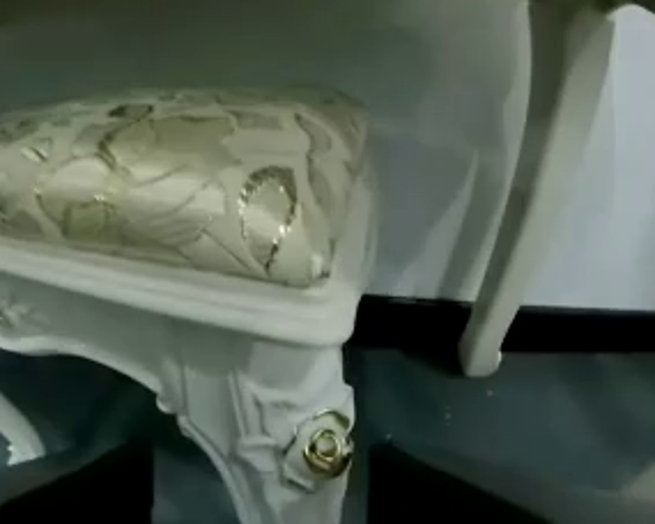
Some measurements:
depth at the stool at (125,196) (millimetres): 75
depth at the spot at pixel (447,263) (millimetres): 566
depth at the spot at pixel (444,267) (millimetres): 571
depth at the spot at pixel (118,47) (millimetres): 368
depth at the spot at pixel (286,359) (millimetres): 90
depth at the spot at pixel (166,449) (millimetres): 388
